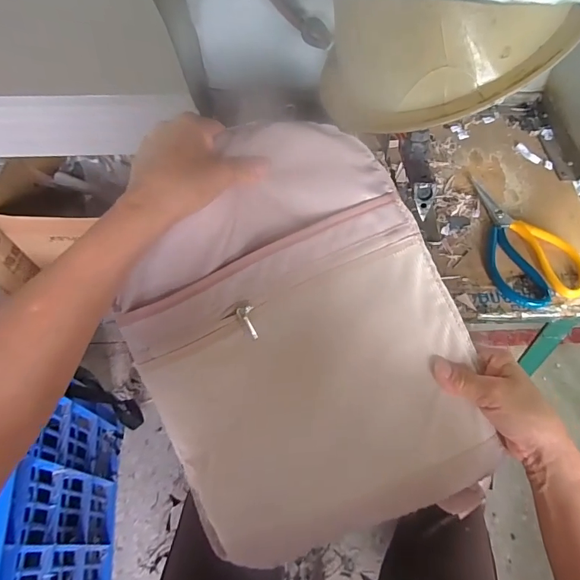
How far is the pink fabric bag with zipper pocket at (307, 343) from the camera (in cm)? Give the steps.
Edges: (229, 135), (394, 520)
Actual span ≈ 36.7 cm
Span in the image = √((394 - 229)² + (520 - 135)²) = 419 px
Focal length ≈ 410 px
Distance = focal length × actual span / span in the image = 410 × 36.7 / 419 = 35.9 cm
